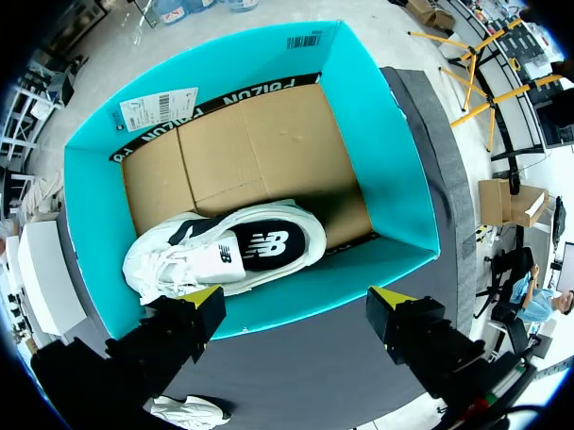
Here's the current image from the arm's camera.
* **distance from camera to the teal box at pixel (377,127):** 19 centimetres
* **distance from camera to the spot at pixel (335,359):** 32 centimetres
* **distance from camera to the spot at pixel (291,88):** 29 centimetres
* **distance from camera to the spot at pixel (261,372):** 31 centimetres
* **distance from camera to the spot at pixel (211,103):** 25 centimetres
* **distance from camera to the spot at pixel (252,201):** 29 centimetres
